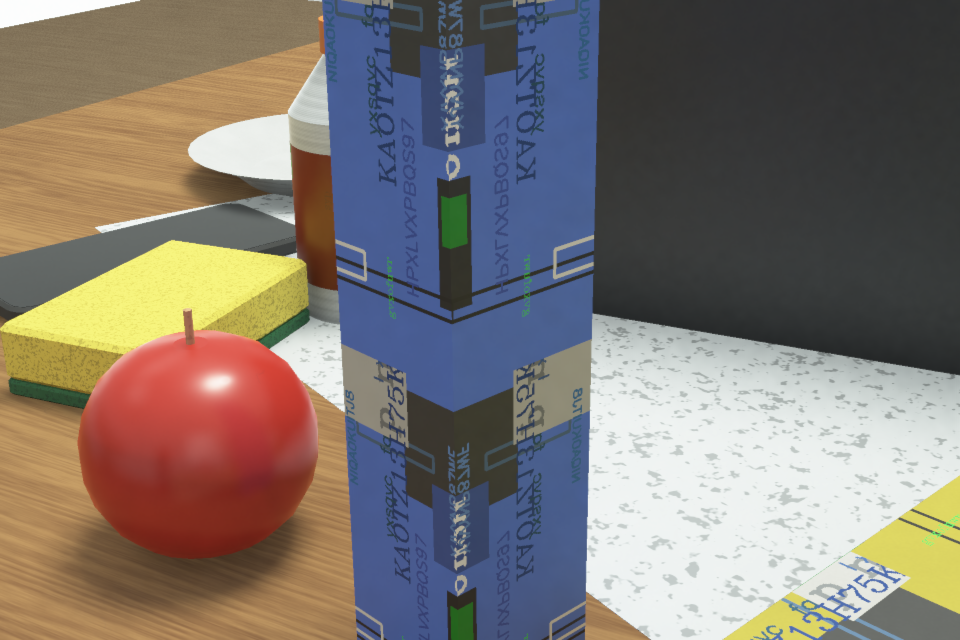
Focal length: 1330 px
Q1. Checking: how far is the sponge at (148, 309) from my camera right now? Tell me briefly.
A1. Estimated at 49.4cm.

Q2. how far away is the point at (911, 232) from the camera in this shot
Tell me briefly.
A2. Close to 48.8cm.

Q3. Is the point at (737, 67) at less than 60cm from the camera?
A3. Yep

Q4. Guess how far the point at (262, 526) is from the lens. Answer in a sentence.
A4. The depth is 37.1cm.

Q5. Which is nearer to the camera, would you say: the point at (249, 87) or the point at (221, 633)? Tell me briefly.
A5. The point at (221, 633), by the look of it.

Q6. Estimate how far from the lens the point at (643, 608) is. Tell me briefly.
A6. Estimated at 36.1cm.

